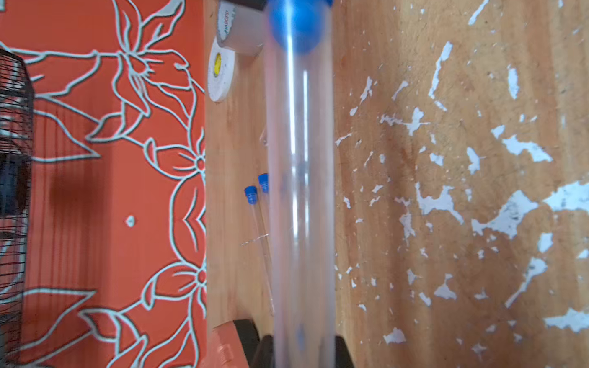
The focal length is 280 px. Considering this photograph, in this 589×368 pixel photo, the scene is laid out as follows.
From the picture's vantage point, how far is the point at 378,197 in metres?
0.208

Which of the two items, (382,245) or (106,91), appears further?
(106,91)

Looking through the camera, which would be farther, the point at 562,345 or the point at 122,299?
the point at 122,299

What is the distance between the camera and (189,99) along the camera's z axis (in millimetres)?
666

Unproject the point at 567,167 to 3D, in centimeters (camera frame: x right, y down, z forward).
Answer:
(12.1, -0.7, 11.8)

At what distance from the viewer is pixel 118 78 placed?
0.597 m

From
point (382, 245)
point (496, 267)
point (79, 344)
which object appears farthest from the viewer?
point (79, 344)

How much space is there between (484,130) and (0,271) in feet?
2.132

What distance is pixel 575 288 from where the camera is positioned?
11.3cm

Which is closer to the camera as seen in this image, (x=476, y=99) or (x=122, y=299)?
(x=476, y=99)

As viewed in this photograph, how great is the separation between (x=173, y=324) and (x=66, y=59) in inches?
20.22

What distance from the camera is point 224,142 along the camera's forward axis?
1.696 ft

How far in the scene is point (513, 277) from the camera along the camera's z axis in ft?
0.437

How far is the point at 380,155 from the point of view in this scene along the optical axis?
0.684 feet

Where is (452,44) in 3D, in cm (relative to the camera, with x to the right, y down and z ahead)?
(9.5, -7.8, 16.5)

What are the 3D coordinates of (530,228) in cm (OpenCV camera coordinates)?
(11.4, 2.0, 12.8)

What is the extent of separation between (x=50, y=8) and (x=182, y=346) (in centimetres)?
65.1

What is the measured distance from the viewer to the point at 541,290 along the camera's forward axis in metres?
0.123

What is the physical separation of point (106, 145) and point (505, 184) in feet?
2.093

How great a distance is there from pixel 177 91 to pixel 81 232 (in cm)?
32.7

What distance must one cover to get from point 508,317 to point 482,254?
30 mm

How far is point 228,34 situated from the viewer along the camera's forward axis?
1.253ft

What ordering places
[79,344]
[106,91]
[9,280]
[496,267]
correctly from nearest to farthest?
[496,267] → [9,280] → [79,344] → [106,91]
